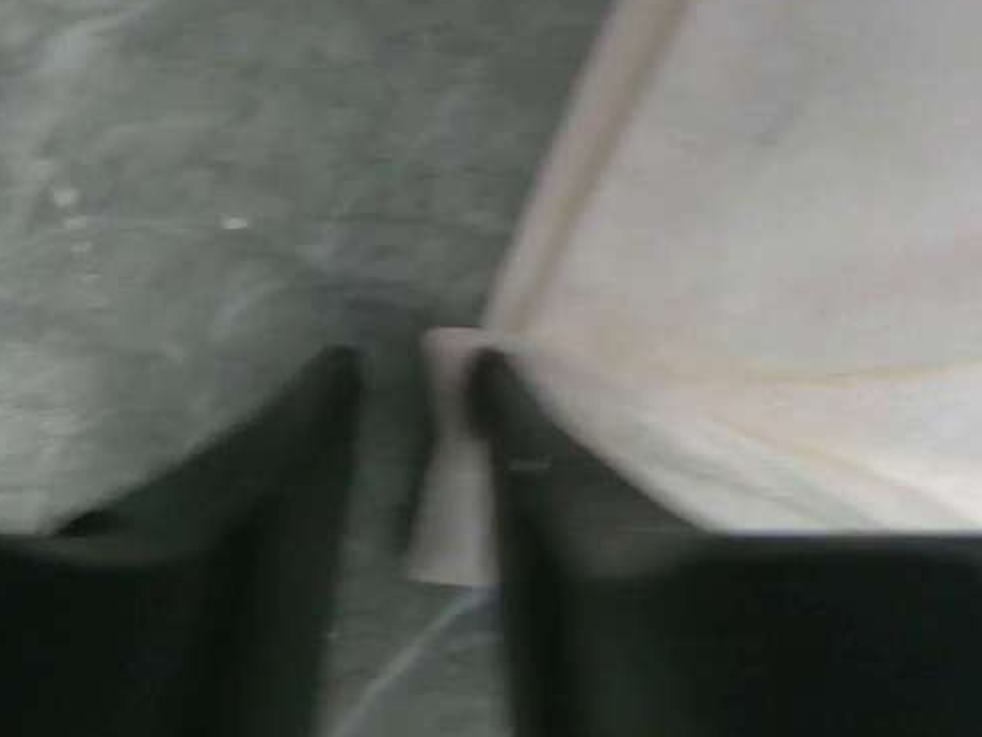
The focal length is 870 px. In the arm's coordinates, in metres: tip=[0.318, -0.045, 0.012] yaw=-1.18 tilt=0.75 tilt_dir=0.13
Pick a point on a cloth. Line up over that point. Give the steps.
Cloth: at (902, 292)
Where the gripper would land: (410, 357)
Offset right in the image ≈ 0.098 m
Offset up in the image ≈ 0.010 m
Image right, in the arm's axes = (cos(yaw), sin(yaw)) = (cos(-1.18), sin(-1.18)) = (0.381, -0.925)
Image up, in the arm's axes = (-sin(yaw), cos(yaw)) = (0.925, 0.381)
Move = offset right × image right + offset up × image up = 0.098 × (0.381, -0.925) + 0.010 × (0.925, 0.381) = (0.047, -0.087) m
New position = tip + move = (0.318, -0.045) + (0.047, -0.087) = (0.365, -0.132) m
Distance to move = √(0.047² + (-0.087)²) = 0.099 m
Already lined up (within 0.02 m)? 0.099 ≥ 0.02, so no
